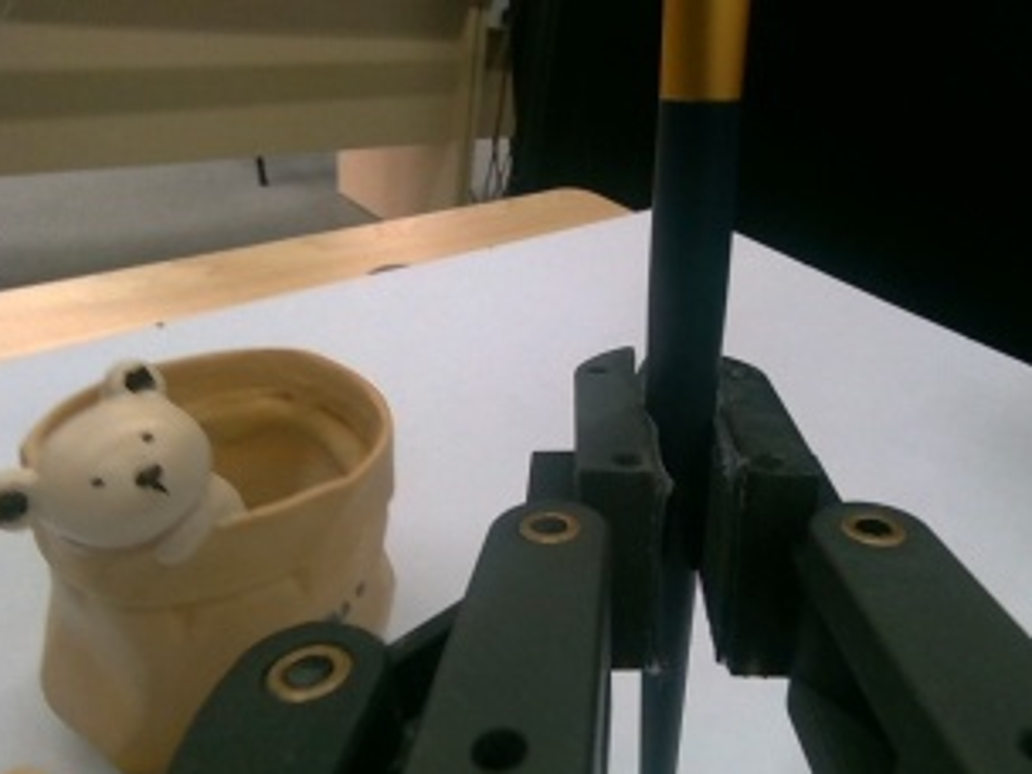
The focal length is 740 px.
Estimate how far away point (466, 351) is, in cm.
36.3
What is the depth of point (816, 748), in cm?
7.6
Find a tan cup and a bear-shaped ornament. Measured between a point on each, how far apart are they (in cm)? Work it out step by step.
Tan cup: at (154, 626), depth ~ 15.0 cm
Bear-shaped ornament: at (123, 490), depth ~ 12.5 cm
Offset across the image ~ 3.2 cm
Depth offset = 15.0 - 12.5 = 2.5 cm
Total distance = sqrt(offset across the image**2 + depth offset**2) = sqrt(3.2**2 + 2.5**2) = 4.1 cm
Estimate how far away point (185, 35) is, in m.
1.321
